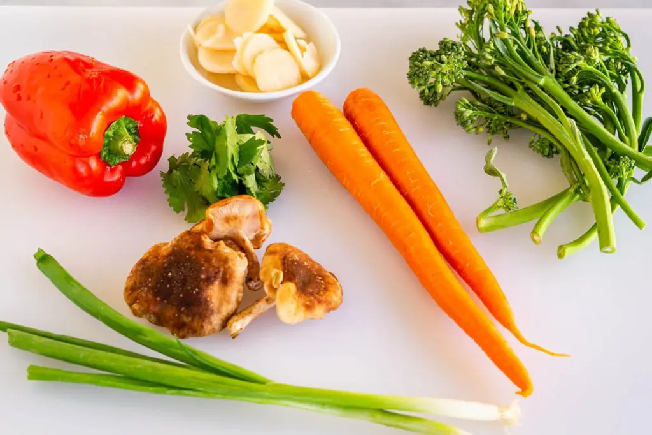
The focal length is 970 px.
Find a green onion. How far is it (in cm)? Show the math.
Pixel: (246, 388)
Edges: (11, 342), (512, 416)
Span in the image = sqrt((512 - 11)^2 + (416 - 342)^2) = 506 px
Physical span: about 25.6 cm
Distance = focal length * physical span / span in the image = 970 * 25.6 / 506 = 49.1 cm
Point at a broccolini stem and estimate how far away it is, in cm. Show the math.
Pixel: (595, 192)
Edges: (572, 119), (613, 251)
Span in the image = sqrt((613 - 572)^2 + (251 - 119)^2) = 138 px
Physical span: about 8.0 cm
Distance = focal length * physical span / span in the image = 970 * 8.0 / 138 = 56.2 cm
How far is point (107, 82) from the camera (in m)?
0.567
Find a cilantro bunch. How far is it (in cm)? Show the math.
Pixel: (223, 164)
Edges: (167, 193), (279, 134)
Span in the image = sqrt((279 - 167)^2 + (193 - 134)^2) = 127 px
Physical span: about 7.4 cm
Distance = focal length * physical span / span in the image = 970 * 7.4 / 127 = 56.5 cm
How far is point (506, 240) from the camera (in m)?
0.585
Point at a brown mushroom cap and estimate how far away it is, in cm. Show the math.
Pixel: (188, 284)
Edges: (124, 296), (245, 273)
Span in the image = sqrt((245 - 124)^2 + (296 - 273)^2) = 123 px
Physical span: about 6.6 cm
Distance = focal length * physical span / span in the image = 970 * 6.6 / 123 = 52.0 cm
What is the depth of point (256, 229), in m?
0.550
